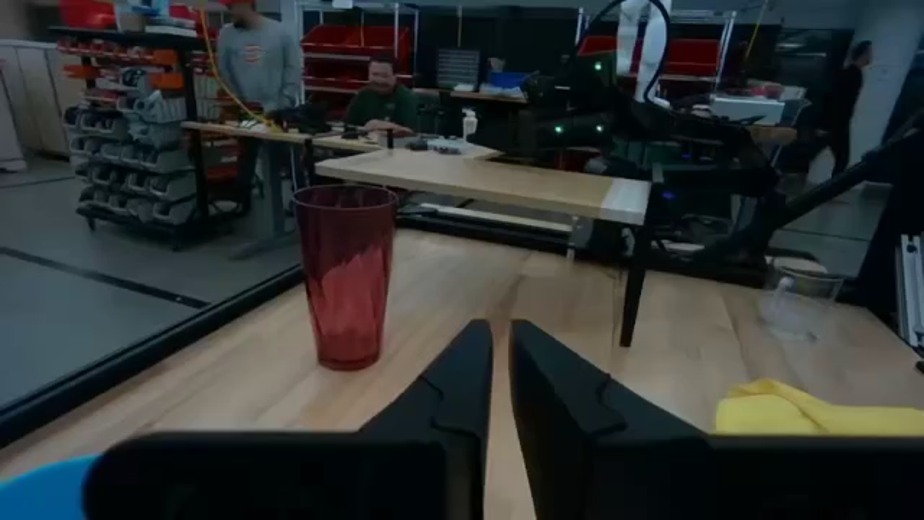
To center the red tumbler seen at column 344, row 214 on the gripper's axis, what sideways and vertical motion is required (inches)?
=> Go 4.3 inches to the left and 1.4 inches down.
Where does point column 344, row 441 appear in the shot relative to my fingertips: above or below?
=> Point column 344, row 441 appears below the fingertips in the shot.
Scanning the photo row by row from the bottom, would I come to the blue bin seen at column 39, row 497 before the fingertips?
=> Yes.
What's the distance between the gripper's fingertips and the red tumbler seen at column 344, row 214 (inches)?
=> About 11.6 inches.
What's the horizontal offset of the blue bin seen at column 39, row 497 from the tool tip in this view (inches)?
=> Roughly 7.5 inches to the left.
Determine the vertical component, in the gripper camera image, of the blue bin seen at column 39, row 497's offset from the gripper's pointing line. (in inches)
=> 4.1 inches down relative to the gripper axis.
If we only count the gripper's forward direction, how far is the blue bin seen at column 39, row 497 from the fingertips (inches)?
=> About 2.1 inches along the axis.
